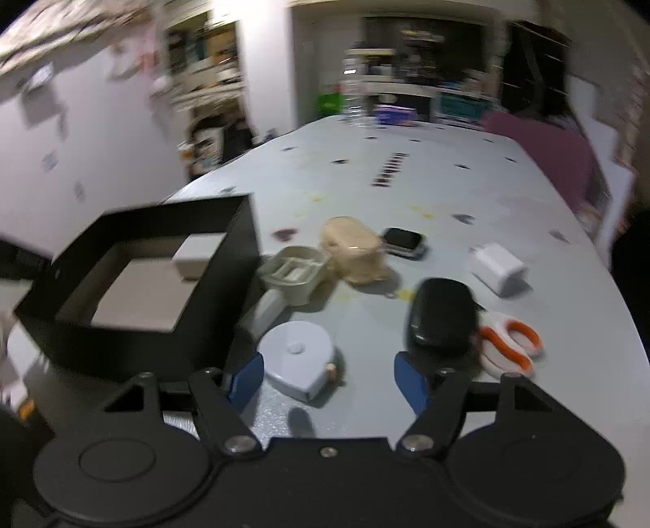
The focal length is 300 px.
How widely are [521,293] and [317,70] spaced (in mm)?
2505

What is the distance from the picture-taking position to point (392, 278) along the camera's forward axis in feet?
0.900

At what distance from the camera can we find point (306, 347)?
0.197 metres

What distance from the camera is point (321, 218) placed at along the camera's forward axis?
1.211 feet

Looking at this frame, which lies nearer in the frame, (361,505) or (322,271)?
(361,505)

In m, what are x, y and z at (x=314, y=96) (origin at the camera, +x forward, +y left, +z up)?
(2.115, 0.142, 1.496)

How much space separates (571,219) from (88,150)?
1.427 m

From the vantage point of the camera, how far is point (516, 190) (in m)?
0.457

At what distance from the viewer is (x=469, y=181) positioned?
1.558ft

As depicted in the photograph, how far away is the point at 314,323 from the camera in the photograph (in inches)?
8.33

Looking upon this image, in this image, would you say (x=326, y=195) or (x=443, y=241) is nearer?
(x=443, y=241)

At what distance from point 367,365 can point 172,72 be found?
3.758 m

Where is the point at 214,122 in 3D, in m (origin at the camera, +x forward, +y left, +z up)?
(1.336, 0.613, 0.828)

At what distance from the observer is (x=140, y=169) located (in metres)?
1.051

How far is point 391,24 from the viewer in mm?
1621

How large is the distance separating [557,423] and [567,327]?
0.227 meters

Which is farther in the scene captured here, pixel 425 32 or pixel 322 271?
pixel 425 32

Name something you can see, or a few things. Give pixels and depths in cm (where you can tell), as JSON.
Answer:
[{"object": "round white tape-measure-looking disc", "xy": [297, 366], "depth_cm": 18.5}, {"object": "clear tray", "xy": [293, 274]}, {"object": "pale speckled tabletop", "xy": [406, 195], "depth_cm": 42.2}, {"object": "black oval case", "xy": [440, 317], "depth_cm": 19.5}, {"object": "tan rounded pouch", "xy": [355, 249], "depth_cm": 24.5}]
